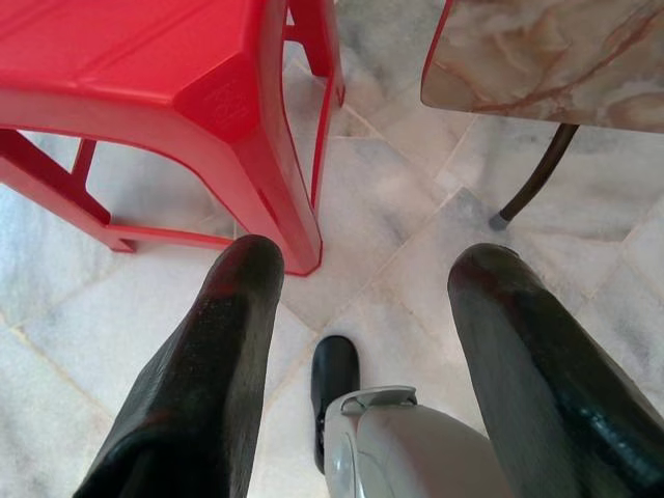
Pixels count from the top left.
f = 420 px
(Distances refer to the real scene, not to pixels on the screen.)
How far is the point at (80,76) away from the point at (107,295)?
50.5 cm.
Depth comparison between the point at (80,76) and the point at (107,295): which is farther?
The point at (107,295).
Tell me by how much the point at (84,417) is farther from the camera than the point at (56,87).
39.1 cm.
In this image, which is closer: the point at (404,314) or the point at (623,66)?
The point at (623,66).
